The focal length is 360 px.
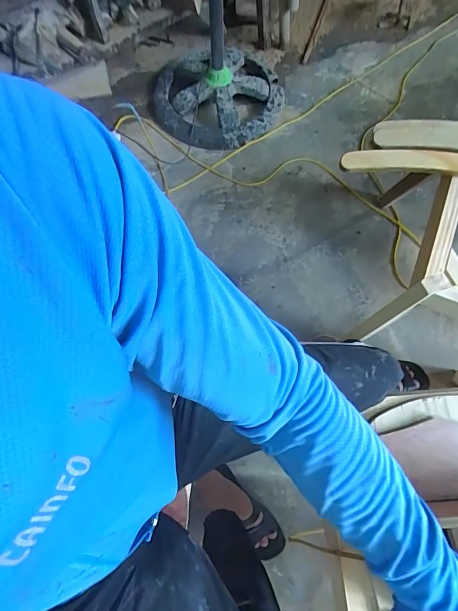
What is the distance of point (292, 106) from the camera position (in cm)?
135.7

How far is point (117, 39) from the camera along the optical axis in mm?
1158

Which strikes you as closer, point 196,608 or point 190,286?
point 190,286

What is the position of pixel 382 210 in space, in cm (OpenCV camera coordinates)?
(52.0, -32.1, 122.1)

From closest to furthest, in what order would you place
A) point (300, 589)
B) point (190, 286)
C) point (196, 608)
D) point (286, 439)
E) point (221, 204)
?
point (190, 286)
point (286, 439)
point (196, 608)
point (300, 589)
point (221, 204)

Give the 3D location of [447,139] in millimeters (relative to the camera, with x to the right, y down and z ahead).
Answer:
(468, -355, 772)

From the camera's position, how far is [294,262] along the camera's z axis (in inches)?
44.67

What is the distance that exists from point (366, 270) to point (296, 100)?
698mm

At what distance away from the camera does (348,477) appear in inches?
11.22

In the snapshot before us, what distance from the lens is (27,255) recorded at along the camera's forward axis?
14.3 centimetres

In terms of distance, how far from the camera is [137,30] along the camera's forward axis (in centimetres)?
113.8

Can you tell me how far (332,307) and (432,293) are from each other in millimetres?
402

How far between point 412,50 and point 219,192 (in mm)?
1303

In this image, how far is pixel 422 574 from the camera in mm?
282

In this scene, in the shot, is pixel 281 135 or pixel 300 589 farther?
pixel 281 135

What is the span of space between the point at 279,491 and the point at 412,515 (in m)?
0.69

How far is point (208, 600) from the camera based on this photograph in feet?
1.54

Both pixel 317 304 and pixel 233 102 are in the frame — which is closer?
pixel 317 304

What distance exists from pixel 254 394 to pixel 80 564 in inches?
7.83

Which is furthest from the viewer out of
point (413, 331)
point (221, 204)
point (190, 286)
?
point (221, 204)

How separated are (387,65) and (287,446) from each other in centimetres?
193.1

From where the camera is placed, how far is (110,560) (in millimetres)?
312

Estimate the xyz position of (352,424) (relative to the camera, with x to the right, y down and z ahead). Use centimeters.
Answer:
(9.9, 9.5, 29.0)
